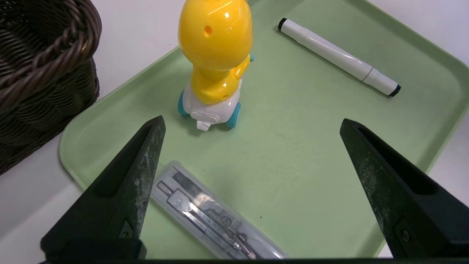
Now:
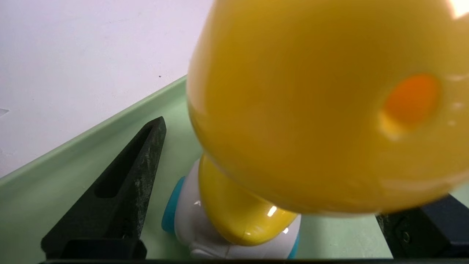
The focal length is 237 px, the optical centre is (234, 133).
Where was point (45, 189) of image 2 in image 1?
[123, 101]
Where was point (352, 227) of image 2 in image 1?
[277, 114]
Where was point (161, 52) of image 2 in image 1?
[170, 29]
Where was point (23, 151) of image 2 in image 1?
[109, 86]
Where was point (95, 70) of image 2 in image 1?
[135, 43]
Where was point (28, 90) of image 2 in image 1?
[103, 57]
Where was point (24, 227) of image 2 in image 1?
[118, 116]
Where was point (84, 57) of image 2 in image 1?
[128, 36]
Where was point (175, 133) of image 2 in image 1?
[182, 73]
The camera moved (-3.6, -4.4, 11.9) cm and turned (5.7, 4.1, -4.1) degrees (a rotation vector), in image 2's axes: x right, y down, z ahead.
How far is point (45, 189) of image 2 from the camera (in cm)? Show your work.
In image 1: (123, 101)
Lens distortion: small
With the camera's turn undone = (123, 101) rotated by (-5.7, -4.1, 4.1) degrees = (105, 115)
Shift in y = 115 - 189 = -74 px
Pixels from centre = 115 - 133 = -18 px
Depth = (focal length * move down - pixels from centre * move ahead) / shift = (237 * (-4.4) - (-18) * 11.9) / (-74) = (-1042.8 - (-214.2)) / (-74) = -828.6 / (-74) = 11.2 cm
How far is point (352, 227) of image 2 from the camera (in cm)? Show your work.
In image 1: (277, 114)
Lens distortion: small
With the camera's turn undone = (277, 114) rotated by (-5.7, -4.1, 4.1) degrees = (260, 140)
Shift in x = 260 - 352 = -92 px
Pixels from centre = 260 - 234 = 26 px
Depth = (focal length * move right - pixels from centre * move ahead) / shift = (237 * (-3.6) - 26 * 11.9) / (-92) = (-853.2 - 309.4) / (-92) = -1162.6 / (-92) = 12.6 cm
